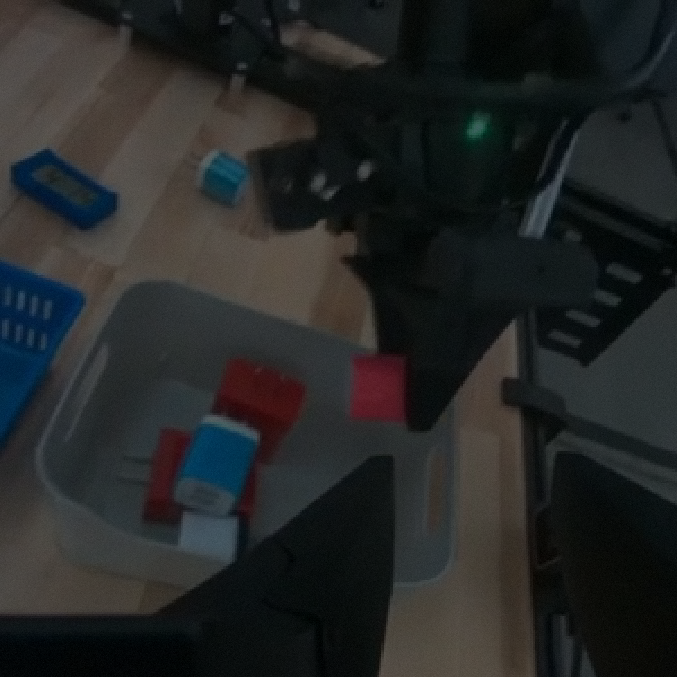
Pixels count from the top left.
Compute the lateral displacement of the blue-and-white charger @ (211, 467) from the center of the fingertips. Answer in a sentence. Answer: For the fingers to line up with the blue-and-white charger @ (211, 467), the hand should shift 12 centimeters left.
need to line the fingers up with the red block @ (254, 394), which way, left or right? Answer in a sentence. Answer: Relative to the end effector, the red block @ (254, 394) falls on the left.
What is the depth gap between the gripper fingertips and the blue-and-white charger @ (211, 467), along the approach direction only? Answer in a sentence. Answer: Only counting the approach direction, the blue-and-white charger @ (211, 467) is forward of the fingertip plane by 19 centimeters.
